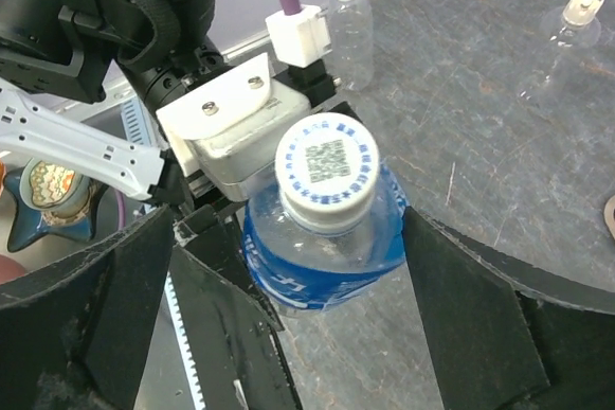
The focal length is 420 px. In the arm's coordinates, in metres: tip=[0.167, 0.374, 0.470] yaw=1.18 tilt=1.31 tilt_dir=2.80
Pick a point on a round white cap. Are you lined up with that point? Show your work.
Round white cap: at (327, 160)
Where the gripper would land if lowered vertically: (288, 216)
Offset right in the picture ≈ 0.018 m
Offset up in the picture ≈ 0.003 m
Picture right, in the arm's axes = (cos(yaw), sin(yaw)) = (cos(1.18), sin(1.18)) = (0.381, 0.925)
Picture up, in the arm's axes = (-sin(yaw), cos(yaw)) = (-0.925, 0.381)
Move = offset right × picture right + offset up × picture up = 0.018 × (0.381, 0.925) + 0.003 × (-0.925, 0.381) = (0.004, 0.018) m
New position = tip + move = (0.167, 0.374) + (0.004, 0.018) = (0.171, 0.392) m
Length of the move = √(0.004² + 0.018²) = 0.018 m
Lined up (within 0.02 m)? 0.018 < 0.02, so yes
